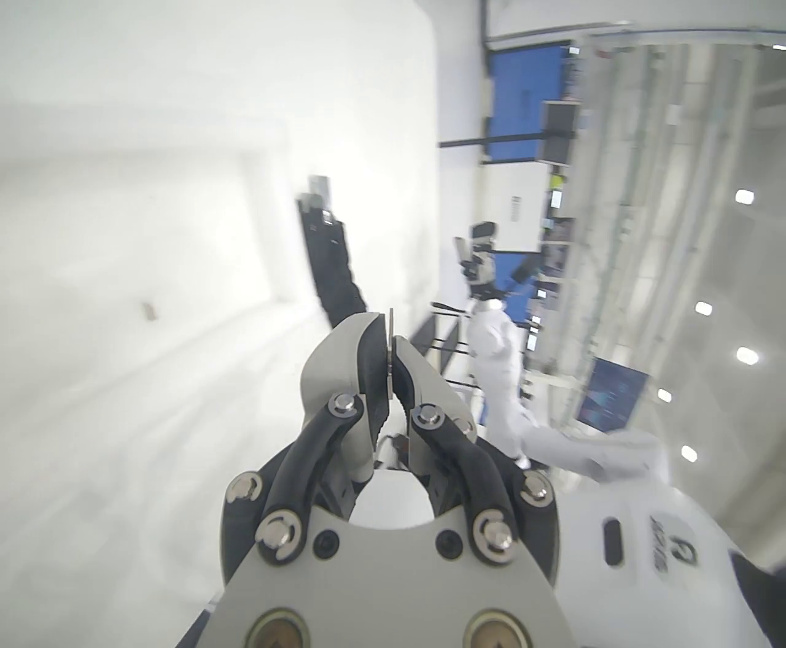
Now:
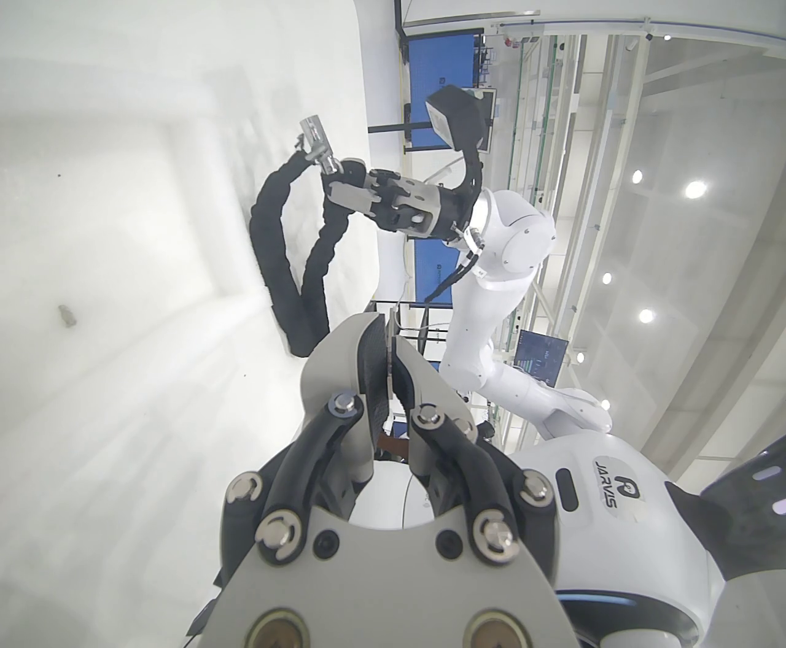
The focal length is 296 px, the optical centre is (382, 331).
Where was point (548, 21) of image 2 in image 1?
[644, 31]
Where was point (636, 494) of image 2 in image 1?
[692, 560]
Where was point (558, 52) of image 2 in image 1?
[655, 62]
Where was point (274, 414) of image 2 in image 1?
hidden
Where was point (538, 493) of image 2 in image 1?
on the gripper
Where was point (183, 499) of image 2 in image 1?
[226, 477]
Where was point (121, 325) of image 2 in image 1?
[192, 322]
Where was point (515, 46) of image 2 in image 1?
[607, 56]
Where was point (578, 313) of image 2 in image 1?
[665, 344]
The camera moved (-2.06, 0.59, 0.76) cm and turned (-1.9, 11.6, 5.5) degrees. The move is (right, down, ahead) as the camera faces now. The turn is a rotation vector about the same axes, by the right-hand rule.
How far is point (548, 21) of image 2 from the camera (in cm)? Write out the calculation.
In image 1: (644, 31)
Lens distortion: too large to triangulate
Depth by eye ≈ 289.7 cm
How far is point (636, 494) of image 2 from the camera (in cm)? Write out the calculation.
In image 1: (692, 560)
Lens distortion: too large to triangulate
Depth by eye ≈ 38.0 cm
